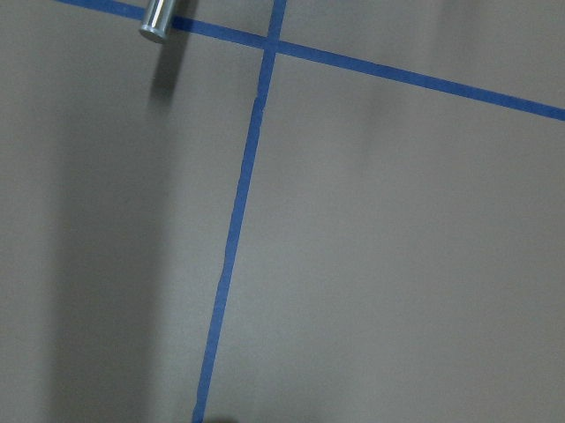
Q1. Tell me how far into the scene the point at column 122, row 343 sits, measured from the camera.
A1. approx. 35.4cm

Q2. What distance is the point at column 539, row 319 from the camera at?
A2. approx. 38.9cm

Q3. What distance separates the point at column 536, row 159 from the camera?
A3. approx. 37.0cm

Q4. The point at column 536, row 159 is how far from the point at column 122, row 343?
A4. approx. 40.4cm

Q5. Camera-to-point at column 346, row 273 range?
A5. approx. 36.6cm

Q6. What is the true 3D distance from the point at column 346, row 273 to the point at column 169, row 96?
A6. approx. 21.5cm

